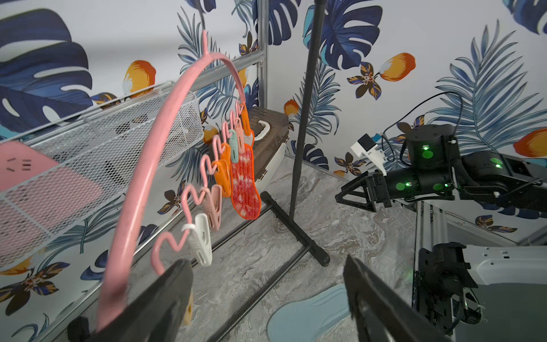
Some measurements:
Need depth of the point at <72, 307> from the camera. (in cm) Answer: Close to 49.3 centimeters.
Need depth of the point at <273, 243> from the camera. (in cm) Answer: Close to 61.9 centimeters.
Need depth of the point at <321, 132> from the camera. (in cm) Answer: Close to 84.5 centimeters.
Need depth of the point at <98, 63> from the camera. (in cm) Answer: Close to 38.0 centimeters.
